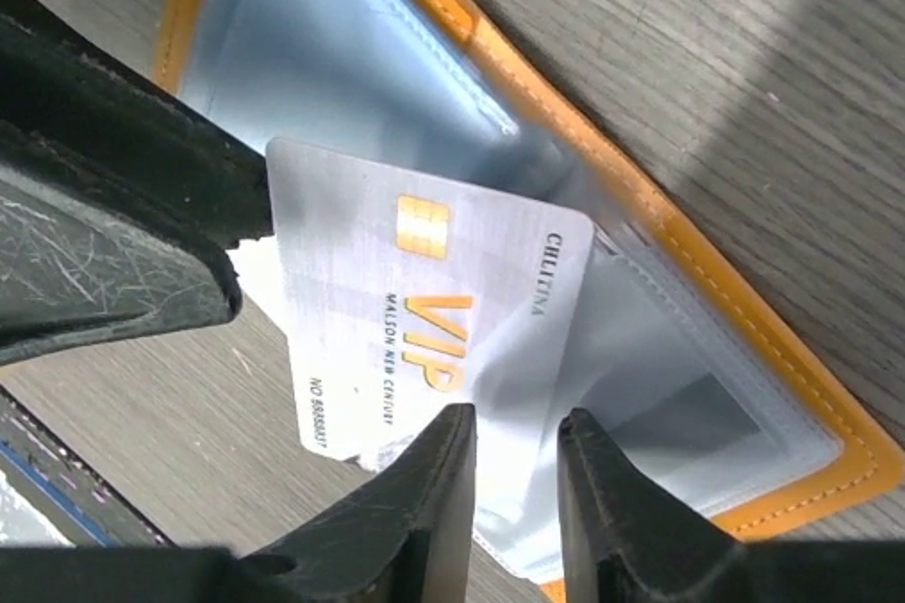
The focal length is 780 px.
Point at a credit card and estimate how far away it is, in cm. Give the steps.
Pixel: (434, 264)
Endpoints: (287, 297), (558, 365)
Apparent size = √((558 - 287)² + (365 - 297)²) = 279 px
True size ≈ 5.2 cm
Depth = focal length · true size / apparent size = 780 · 5.2 / 279 = 14.5 cm
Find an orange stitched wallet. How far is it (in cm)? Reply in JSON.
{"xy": [329, 43], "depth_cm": 13.9}
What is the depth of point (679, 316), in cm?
13.3
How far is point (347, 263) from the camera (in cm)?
14.0
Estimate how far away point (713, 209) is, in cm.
12.1
